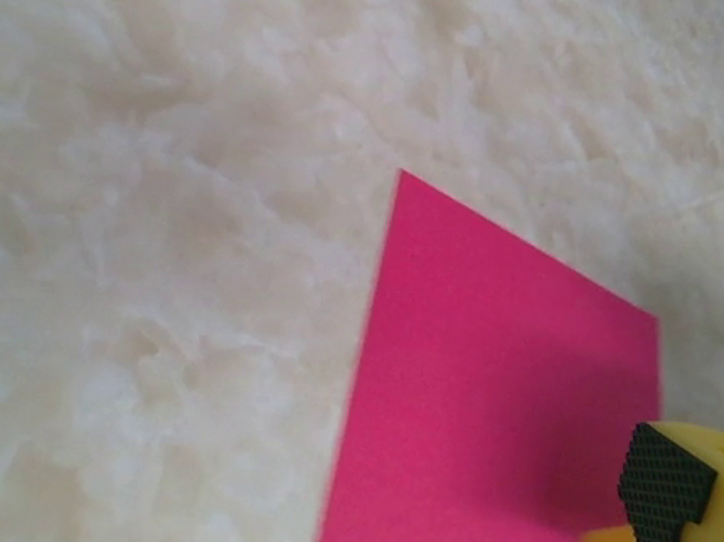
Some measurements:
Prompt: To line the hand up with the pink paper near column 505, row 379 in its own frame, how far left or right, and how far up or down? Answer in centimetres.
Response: right by 9.7 cm; down by 13.6 cm

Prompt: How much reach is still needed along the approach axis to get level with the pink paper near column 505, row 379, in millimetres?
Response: 175 mm

